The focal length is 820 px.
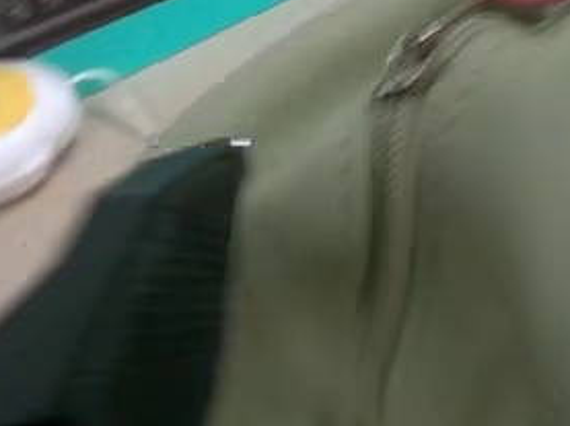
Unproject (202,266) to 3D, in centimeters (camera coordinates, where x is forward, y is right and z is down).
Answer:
(8.6, -0.8, 0.5)

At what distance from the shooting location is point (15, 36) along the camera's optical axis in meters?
0.406

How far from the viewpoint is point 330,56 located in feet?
0.371

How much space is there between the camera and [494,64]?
3.95 inches

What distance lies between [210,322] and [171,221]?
1.2 centimetres

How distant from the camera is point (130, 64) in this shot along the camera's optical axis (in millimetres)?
449

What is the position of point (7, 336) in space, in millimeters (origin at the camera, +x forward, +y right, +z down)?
(70, -22, 10)

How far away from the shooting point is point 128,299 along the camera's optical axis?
0.072 metres

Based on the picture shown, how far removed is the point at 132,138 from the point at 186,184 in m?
0.325

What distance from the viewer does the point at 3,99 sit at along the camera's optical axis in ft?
1.212

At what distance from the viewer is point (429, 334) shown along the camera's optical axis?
0.105 metres

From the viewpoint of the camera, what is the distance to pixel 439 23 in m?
0.110

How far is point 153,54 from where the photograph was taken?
1.496ft

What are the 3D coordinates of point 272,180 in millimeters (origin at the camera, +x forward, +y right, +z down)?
(112, -1, -5)
